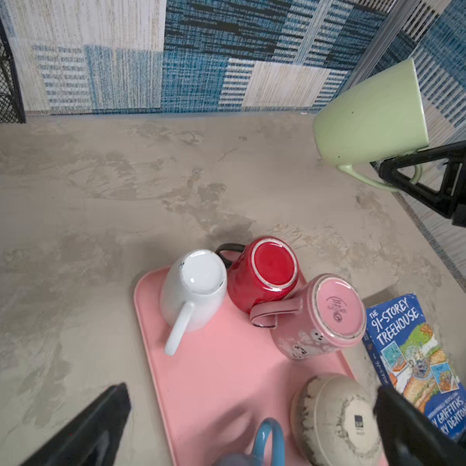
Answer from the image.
Q1. Is the white mug seen at (193, 293) too wide relative to a 30 mm gripper opening?
A1. yep

Q2. For reaching the white mug seen at (193, 293), does the green handle go up or down in the picture?
A2. down

Q3. In image coordinates, must the blue mug seen at (270, 426) move up or down to reach the white mug seen at (193, 293)?
A3. up

Q4. To bring the green handle to the blue mug seen at (270, 426), should the robot move it toward the left or the right side of the image?
A4. left

Q5. in the frame, does the white mug seen at (193, 293) sit left or right of the green mug seen at (369, 127)?
A5. left

